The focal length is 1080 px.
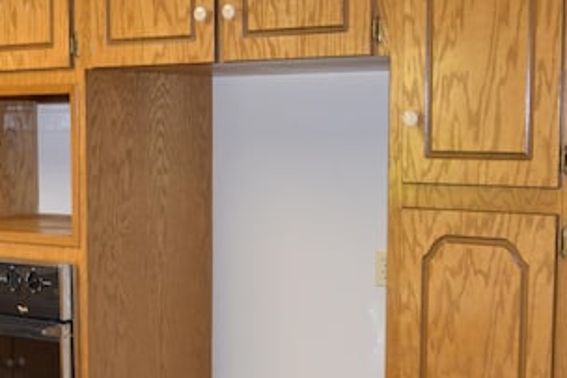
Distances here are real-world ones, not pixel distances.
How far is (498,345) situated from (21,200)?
189cm

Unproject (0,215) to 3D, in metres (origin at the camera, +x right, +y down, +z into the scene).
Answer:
(-0.97, 0.09, 3.64)

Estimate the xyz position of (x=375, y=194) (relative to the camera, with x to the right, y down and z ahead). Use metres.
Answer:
(0.27, 0.02, 3.24)

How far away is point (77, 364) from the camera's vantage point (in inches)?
120

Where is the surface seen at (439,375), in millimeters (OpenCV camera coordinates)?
(366, 440, 2558)

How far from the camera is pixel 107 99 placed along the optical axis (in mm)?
3111

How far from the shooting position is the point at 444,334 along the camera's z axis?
8.36 feet

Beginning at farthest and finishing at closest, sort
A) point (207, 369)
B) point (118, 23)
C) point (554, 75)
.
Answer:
1. point (207, 369)
2. point (118, 23)
3. point (554, 75)

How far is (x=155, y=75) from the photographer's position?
10.8 feet

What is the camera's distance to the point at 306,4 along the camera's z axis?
105 inches

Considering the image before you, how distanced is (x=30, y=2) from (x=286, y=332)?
1286 mm

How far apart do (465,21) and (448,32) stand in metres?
0.04

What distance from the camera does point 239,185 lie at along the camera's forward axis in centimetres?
347

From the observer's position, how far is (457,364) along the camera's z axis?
253cm

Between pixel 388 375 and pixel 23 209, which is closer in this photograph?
pixel 388 375

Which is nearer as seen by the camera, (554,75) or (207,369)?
(554,75)

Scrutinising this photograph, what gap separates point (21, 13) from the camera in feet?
10.3

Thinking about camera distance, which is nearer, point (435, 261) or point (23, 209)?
point (435, 261)

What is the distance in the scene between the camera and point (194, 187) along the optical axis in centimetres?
344

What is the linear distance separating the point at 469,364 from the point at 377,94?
3.27 feet

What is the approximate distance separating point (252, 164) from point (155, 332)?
2.03ft

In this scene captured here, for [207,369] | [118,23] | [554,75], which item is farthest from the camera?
[207,369]

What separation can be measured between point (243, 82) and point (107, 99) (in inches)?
20.4
